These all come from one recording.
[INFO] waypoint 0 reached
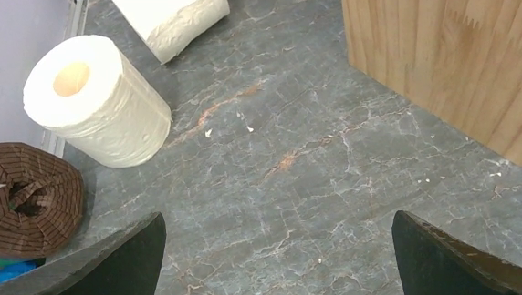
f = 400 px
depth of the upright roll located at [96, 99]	14.2 inches.
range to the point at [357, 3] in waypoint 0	13.3 inches.
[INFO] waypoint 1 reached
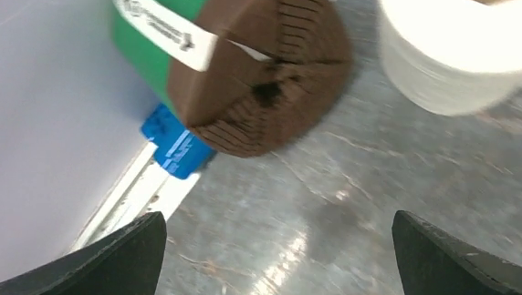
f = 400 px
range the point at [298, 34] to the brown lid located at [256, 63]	1.1 inches.
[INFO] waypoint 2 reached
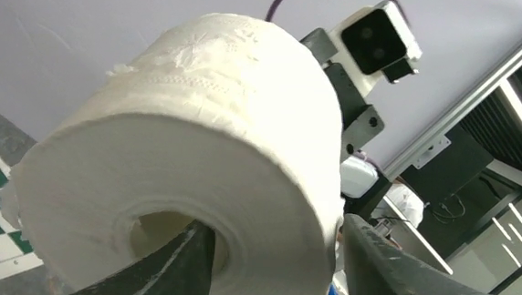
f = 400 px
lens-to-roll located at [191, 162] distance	5.0 inches.
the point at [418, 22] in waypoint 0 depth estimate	11.7 inches.
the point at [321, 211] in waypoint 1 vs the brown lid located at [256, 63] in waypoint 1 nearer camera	The brown lid located at [256, 63] in waypoint 1.
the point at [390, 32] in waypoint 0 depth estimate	13.1 inches.
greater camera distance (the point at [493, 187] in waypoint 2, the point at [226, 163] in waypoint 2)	The point at [493, 187] in waypoint 2.
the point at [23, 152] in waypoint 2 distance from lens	27.3 inches.
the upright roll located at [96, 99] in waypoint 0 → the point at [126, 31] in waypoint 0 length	8.6 inches.
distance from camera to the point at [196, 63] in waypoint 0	19.1 inches.
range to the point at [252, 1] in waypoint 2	30.3 inches.
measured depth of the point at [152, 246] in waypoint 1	5.3 inches.
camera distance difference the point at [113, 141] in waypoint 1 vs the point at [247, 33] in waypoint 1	5.7 inches.
